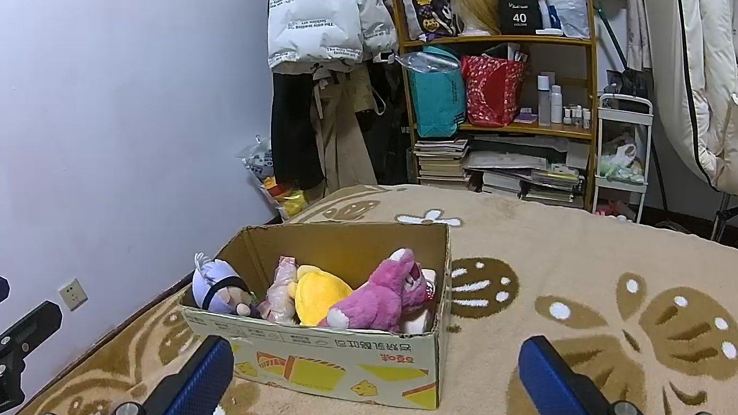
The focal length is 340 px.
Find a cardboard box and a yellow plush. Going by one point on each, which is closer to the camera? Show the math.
Cardboard box: at (372, 366), depth ≈ 25.4 cm
Yellow plush: at (317, 288), depth ≈ 35.3 cm
Comparison: 25.4 < 35.3
Closer: cardboard box
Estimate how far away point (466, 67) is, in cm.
104.9
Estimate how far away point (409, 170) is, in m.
1.37
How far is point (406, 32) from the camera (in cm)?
107.9
